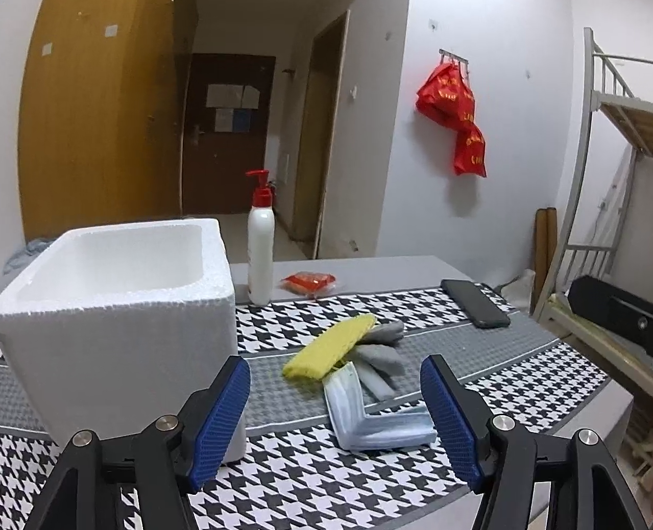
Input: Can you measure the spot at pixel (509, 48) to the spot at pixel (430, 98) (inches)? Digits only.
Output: 34.2
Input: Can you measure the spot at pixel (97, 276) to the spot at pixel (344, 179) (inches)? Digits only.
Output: 70.4
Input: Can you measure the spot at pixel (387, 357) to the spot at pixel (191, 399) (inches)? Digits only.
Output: 10.7
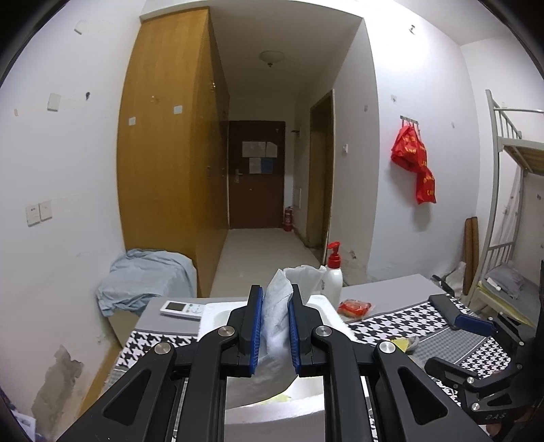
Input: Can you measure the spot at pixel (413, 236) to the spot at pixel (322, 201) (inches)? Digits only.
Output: 60.3
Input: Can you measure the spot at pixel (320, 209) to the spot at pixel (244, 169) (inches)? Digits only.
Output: 65.4
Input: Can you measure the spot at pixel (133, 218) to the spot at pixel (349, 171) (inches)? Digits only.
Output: 70.3
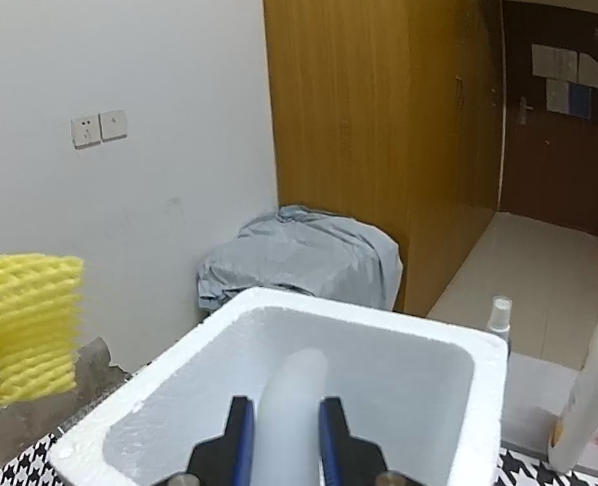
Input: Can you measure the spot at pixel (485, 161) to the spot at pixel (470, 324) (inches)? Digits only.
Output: 54.1
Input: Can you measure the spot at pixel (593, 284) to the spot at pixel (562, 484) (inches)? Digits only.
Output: 99.1
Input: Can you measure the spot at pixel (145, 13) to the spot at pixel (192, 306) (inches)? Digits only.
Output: 40.6
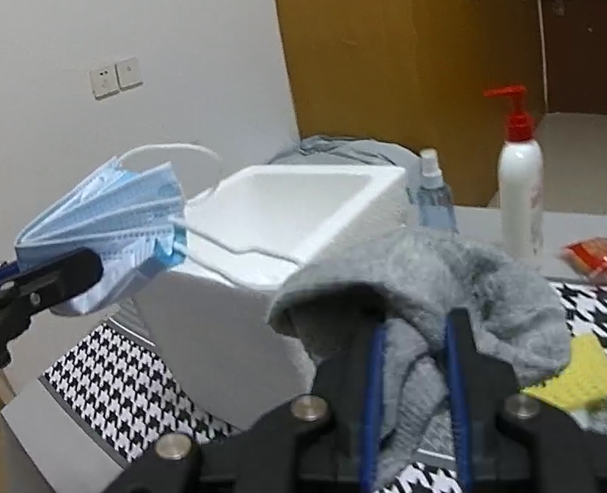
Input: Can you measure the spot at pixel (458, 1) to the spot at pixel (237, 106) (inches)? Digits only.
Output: 39.7
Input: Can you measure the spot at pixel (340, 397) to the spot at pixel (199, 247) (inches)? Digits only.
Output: 12.6
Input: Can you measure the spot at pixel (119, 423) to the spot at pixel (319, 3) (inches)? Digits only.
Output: 60.7
